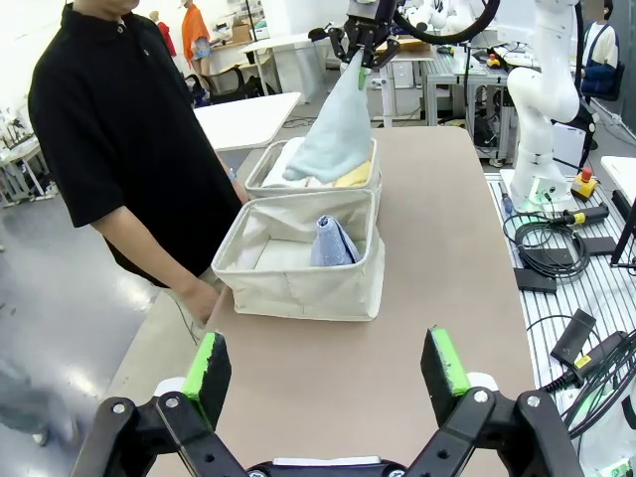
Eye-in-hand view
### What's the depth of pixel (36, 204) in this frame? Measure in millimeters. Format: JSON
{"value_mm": 3646}

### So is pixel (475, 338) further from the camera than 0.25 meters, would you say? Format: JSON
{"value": true}

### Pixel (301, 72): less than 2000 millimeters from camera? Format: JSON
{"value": false}

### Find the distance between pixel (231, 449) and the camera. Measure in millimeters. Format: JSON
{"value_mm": 478}

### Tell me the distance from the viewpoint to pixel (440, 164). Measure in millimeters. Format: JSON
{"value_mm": 956}

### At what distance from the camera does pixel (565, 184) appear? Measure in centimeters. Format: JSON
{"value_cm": 94.2}

